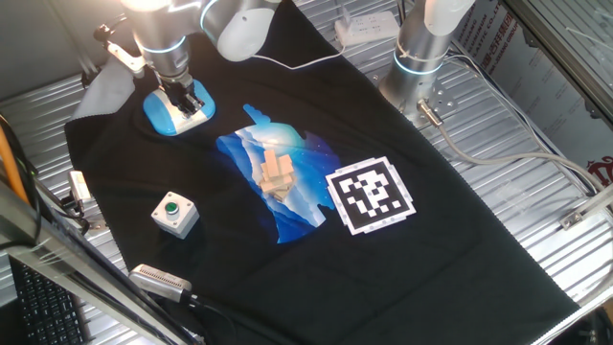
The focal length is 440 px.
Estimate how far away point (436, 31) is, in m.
0.967
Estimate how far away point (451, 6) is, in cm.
90.2
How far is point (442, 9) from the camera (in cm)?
90.1
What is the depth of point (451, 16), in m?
0.932
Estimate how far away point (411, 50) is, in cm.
103.9
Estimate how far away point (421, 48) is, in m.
1.018
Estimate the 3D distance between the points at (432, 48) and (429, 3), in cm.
13.7
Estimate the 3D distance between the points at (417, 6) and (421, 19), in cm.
3.0
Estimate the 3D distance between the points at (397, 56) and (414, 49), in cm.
6.7
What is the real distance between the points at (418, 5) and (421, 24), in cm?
4.2
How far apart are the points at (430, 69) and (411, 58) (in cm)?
6.1
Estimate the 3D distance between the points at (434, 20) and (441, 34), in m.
0.056
